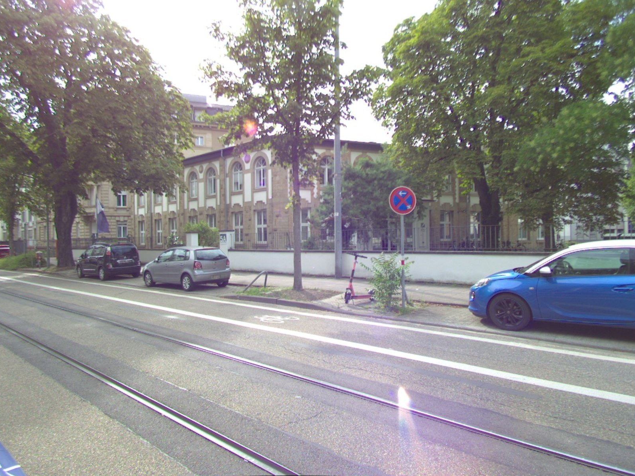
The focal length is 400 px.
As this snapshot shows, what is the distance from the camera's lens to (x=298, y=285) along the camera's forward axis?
1319 centimetres

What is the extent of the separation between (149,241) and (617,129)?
111 feet

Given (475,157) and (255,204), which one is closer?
(475,157)

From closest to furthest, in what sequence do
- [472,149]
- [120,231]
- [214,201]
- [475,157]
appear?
[475,157] < [472,149] < [214,201] < [120,231]

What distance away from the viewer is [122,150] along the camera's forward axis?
20.2 m

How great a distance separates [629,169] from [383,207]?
983cm

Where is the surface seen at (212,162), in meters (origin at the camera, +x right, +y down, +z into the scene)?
(-8.01, -5.57, 29.67)

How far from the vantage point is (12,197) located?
28984mm

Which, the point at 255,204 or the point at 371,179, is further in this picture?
the point at 255,204

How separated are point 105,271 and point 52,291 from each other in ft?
12.2

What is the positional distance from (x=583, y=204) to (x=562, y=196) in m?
2.26

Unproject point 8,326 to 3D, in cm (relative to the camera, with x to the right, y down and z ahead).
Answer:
(-581, 161, 710)

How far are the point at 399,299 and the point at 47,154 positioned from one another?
20422 mm

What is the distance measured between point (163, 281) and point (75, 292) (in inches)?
108

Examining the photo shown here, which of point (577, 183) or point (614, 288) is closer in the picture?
point (614, 288)

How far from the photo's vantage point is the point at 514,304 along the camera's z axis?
6.97 metres

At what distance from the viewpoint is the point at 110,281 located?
17.0 metres

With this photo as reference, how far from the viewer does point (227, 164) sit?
2862 centimetres

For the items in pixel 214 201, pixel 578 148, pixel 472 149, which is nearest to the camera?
pixel 578 148

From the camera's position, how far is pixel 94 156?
1955 centimetres

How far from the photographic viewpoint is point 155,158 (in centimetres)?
2150

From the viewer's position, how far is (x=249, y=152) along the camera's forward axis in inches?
460

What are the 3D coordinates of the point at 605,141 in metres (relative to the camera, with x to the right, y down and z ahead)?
(10.30, -3.39, 14.89)
